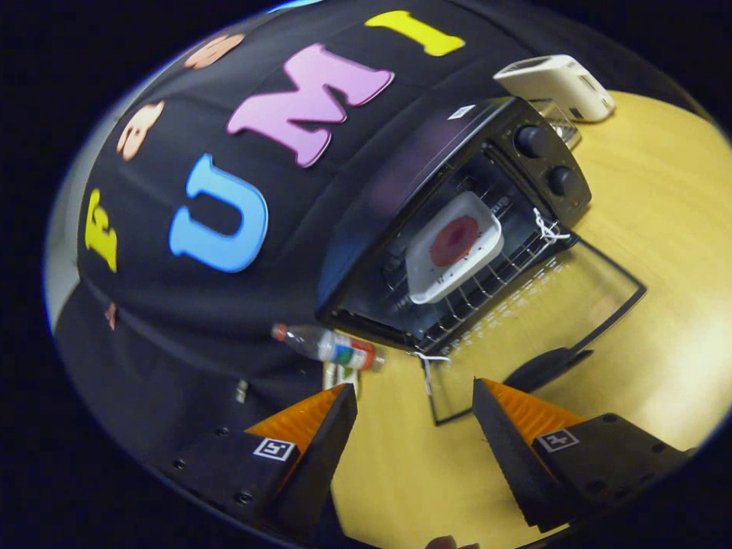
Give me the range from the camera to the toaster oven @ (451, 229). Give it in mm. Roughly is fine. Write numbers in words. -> three hundred twenty-one millimetres
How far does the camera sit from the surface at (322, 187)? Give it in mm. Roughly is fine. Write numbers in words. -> five hundred eighty-four millimetres
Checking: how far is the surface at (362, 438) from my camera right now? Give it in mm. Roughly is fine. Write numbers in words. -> three hundred ninety-three millimetres
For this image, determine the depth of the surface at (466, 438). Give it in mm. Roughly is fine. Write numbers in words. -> two hundred twenty-seven millimetres
